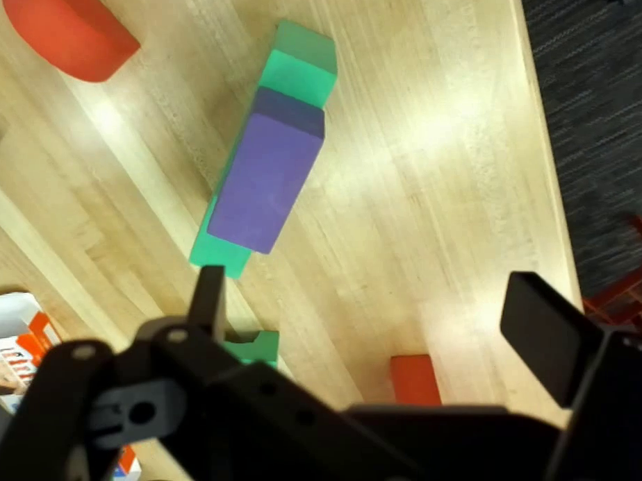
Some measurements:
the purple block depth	10 inches
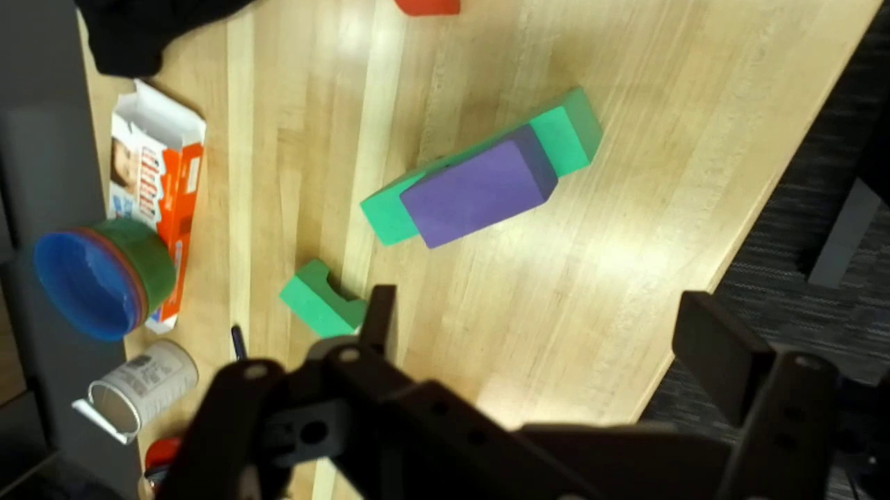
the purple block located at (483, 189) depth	10 inches
